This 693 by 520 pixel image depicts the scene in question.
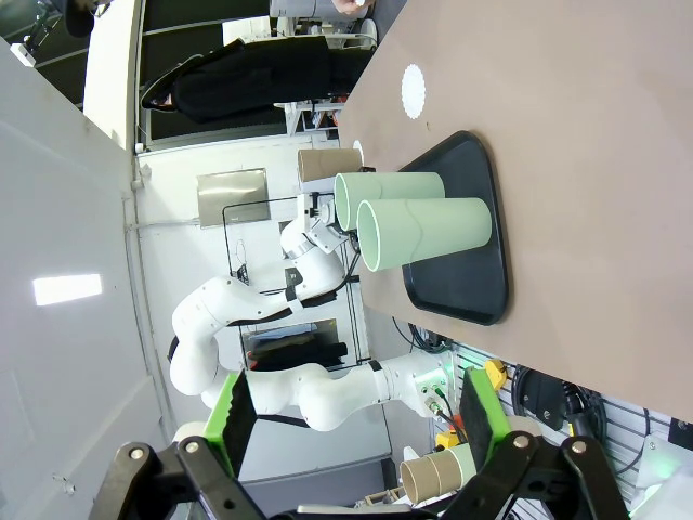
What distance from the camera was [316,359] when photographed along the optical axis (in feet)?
12.66

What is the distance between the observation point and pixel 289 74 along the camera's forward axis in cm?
214.4

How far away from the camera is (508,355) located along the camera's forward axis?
485mm

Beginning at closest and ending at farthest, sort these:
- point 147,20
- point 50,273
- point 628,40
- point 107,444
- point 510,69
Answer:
1. point 628,40
2. point 510,69
3. point 50,273
4. point 107,444
5. point 147,20

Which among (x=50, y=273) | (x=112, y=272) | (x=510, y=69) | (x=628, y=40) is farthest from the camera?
(x=112, y=272)

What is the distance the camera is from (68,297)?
233.5 centimetres

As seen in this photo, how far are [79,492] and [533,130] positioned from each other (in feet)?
9.63

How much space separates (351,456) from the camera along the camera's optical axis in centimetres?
456.9

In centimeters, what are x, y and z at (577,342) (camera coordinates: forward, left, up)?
(35.5, -23.5, -7.6)

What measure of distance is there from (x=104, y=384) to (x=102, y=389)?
73 millimetres

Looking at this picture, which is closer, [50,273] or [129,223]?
[50,273]

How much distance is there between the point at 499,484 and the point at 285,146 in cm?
447.7

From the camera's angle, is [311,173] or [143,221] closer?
[311,173]

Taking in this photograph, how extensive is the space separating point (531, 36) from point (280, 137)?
422.5 cm

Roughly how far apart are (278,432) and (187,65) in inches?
156.26

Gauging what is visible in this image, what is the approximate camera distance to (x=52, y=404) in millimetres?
1862

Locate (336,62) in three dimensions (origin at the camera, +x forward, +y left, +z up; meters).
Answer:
(2.155, 0.080, 1.246)

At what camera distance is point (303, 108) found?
3.34 m

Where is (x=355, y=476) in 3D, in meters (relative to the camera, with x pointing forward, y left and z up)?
(4.558, -0.080, -2.634)

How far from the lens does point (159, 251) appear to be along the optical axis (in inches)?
156.54

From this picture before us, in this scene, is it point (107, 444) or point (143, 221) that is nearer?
point (107, 444)

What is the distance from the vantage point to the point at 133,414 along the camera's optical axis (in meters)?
3.11

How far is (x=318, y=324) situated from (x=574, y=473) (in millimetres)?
4010
